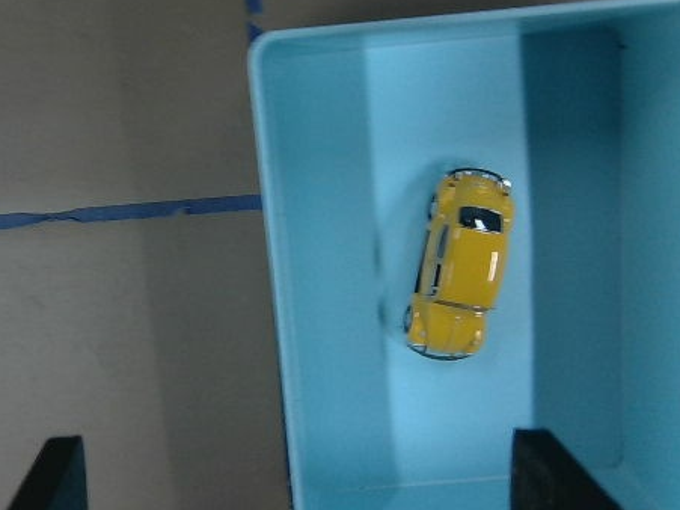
The gripper tips — how far from the yellow beetle car seen at (471, 211)?
Answer:
approximately 28.9 centimetres
